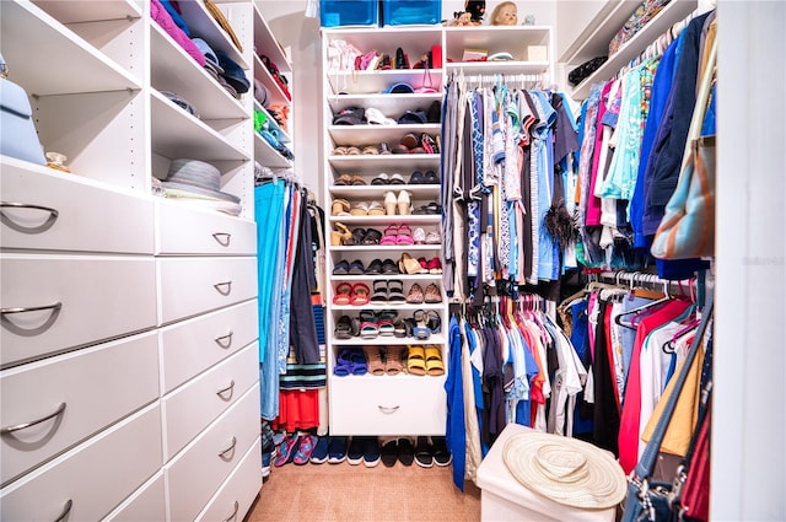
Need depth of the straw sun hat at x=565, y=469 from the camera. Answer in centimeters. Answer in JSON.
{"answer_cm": 109}

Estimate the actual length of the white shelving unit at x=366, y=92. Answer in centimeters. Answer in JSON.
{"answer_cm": 215}

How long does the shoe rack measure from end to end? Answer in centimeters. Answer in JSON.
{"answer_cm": 214}

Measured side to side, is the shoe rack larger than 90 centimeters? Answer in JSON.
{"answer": false}

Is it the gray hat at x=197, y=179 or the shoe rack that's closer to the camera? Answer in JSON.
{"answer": "gray hat"}

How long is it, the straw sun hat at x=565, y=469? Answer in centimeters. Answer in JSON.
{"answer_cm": 44}

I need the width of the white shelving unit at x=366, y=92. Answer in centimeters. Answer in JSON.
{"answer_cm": 61}

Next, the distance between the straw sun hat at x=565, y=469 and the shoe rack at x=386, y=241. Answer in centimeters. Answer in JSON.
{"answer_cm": 121}

